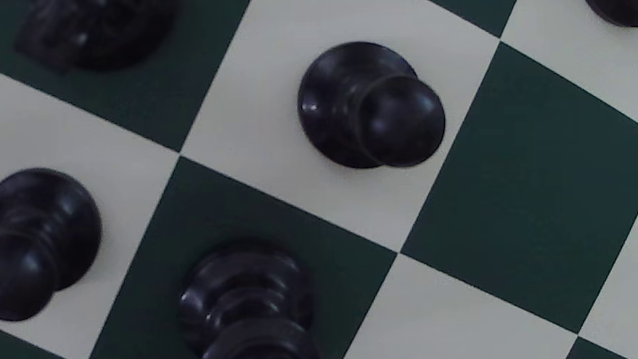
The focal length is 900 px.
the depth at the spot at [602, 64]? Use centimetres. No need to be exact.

14 centimetres

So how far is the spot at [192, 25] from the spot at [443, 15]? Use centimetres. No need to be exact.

4 centimetres

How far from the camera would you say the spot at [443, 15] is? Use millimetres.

133 millimetres

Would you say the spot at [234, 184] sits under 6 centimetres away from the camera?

no

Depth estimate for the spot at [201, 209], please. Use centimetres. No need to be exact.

13 centimetres

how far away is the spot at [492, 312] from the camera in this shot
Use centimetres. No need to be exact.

14 centimetres

